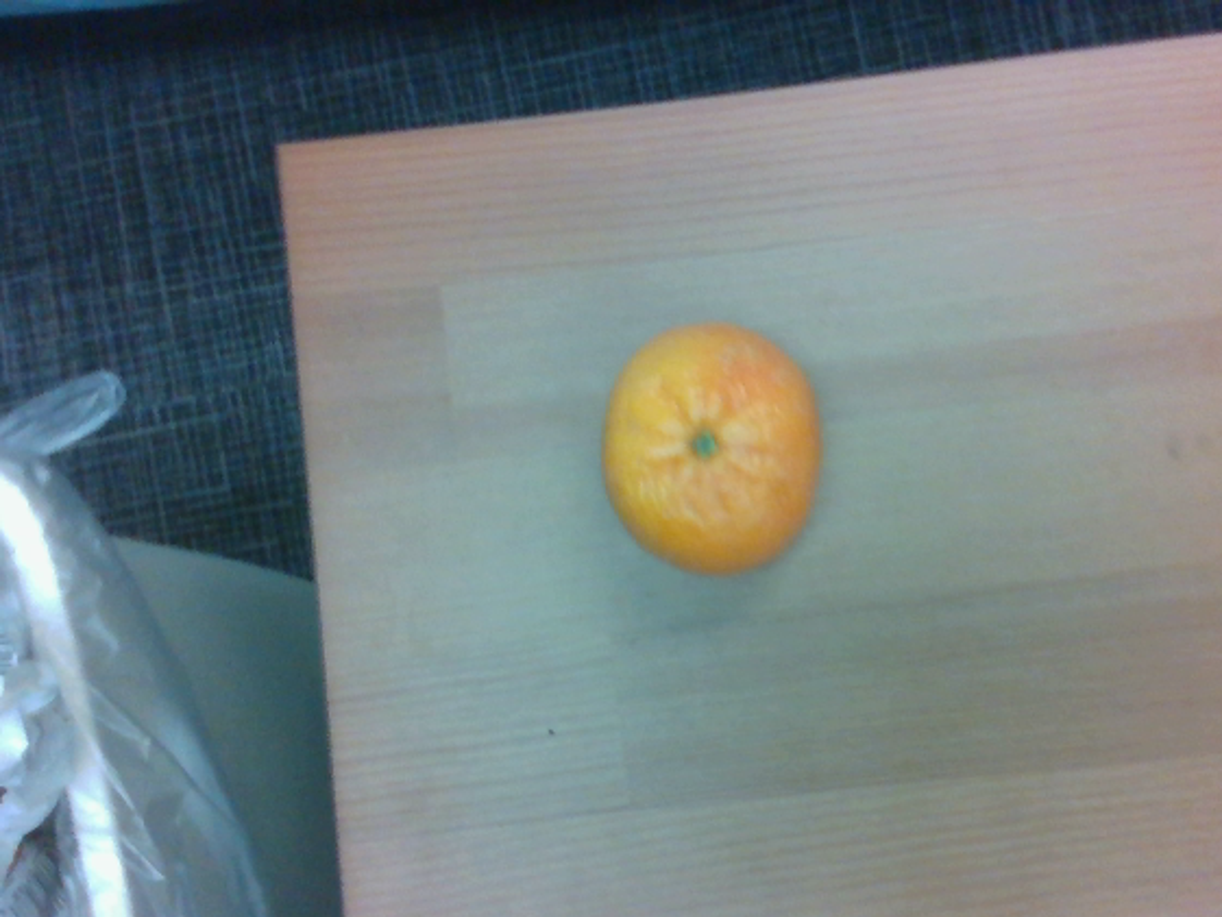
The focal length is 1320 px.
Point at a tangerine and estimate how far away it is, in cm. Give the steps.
Pixel: (713, 445)
Edge pixels: (712, 323), (712, 573)
Apparent span = 573 − 323 = 250 px
Physical span ≈ 5.4 cm
Depth = focal length × physical span ÷ apparent span = 1320 × 5.4 ÷ 250 = 28.5 cm
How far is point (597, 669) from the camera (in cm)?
31.0
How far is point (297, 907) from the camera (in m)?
0.500
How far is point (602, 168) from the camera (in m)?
0.319
